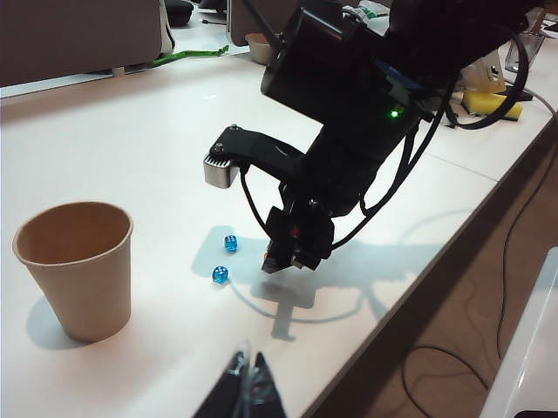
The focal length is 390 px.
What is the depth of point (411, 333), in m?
1.288
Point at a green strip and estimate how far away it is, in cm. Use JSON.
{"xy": [185, 54], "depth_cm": 97.0}
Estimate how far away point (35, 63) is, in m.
0.675
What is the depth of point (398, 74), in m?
0.251
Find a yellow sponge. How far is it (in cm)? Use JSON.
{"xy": [481, 104], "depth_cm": 83.5}
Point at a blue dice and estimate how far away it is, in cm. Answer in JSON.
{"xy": [220, 274], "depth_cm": 37.7}
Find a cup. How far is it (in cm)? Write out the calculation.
Location: (72, 247)
Opposite edges: (54, 207), (127, 321)
Apparent size = sqrt((127 - 54)^2 + (321 - 207)^2) = 135 px
Real size ≈ 10.7 cm
Distance = focal length * real size / apparent size = 390 * 10.7 / 135 = 30.9 cm
